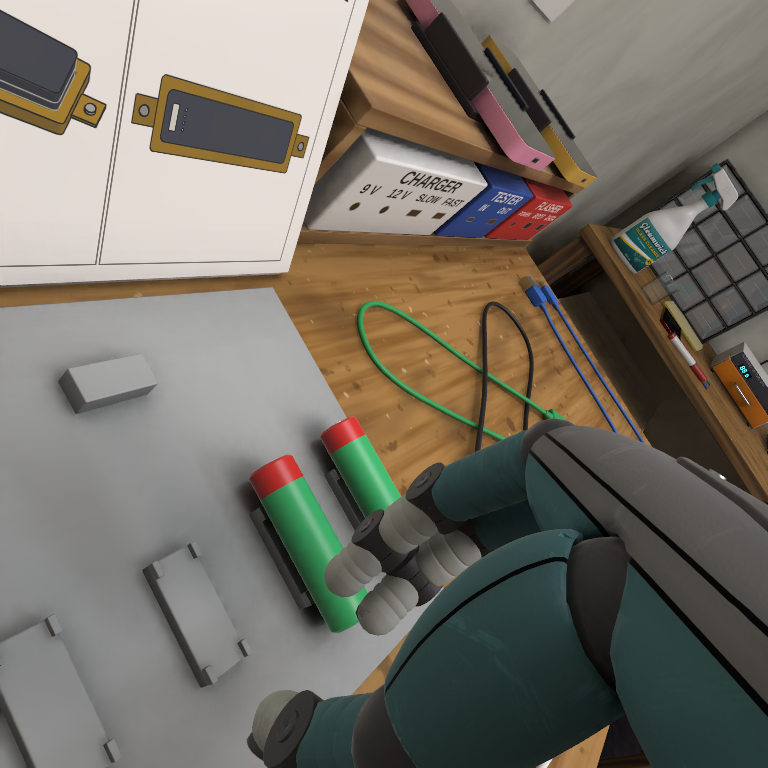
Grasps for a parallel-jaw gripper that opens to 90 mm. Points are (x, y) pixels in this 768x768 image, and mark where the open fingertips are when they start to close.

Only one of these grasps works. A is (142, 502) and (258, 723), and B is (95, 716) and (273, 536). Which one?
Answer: A

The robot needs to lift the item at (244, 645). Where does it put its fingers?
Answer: [[160, 521], [228, 713]]

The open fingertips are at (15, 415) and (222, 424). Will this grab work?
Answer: No

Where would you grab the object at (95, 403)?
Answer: [[82, 342], [131, 431]]

